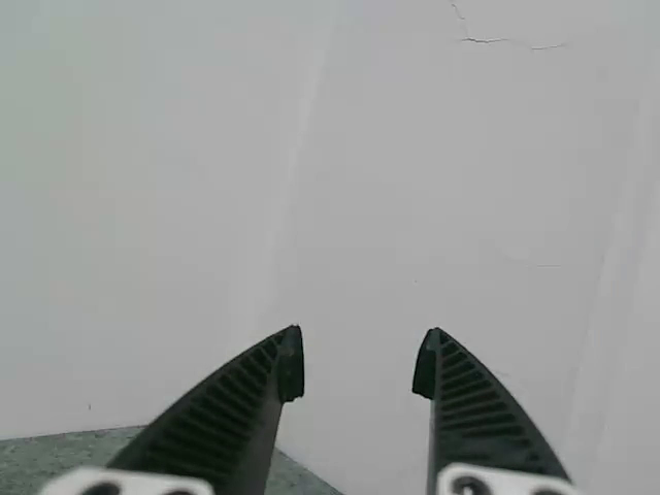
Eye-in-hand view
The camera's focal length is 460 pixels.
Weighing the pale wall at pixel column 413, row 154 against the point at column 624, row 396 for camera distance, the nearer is the point at column 624, row 396.
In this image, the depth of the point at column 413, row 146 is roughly 49 centimeters.
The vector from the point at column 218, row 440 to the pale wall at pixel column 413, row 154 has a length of 43 centimeters.
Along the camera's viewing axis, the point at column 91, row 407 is 50 centimeters out.
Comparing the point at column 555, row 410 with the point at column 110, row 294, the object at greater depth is the point at column 110, row 294.
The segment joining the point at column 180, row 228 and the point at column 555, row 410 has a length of 42 centimeters.
